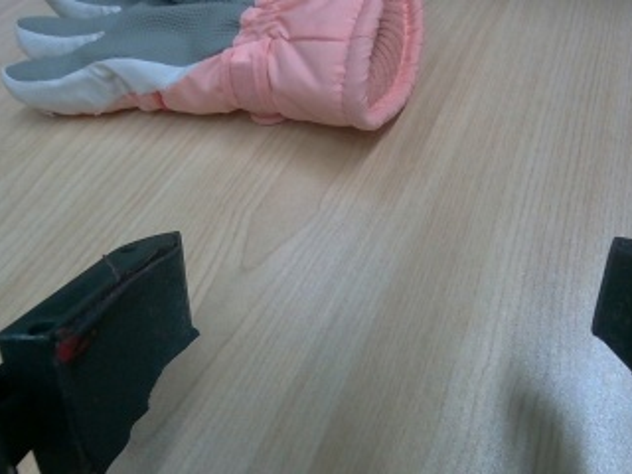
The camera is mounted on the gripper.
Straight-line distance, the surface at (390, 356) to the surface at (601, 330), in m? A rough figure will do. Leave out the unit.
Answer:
0.06
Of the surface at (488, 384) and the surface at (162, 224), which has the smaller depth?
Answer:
surface at (488, 384)
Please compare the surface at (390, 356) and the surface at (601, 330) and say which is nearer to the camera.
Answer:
surface at (601, 330)
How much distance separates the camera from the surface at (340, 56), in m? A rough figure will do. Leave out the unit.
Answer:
0.15
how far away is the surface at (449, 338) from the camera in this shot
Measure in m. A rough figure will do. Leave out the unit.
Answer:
0.12
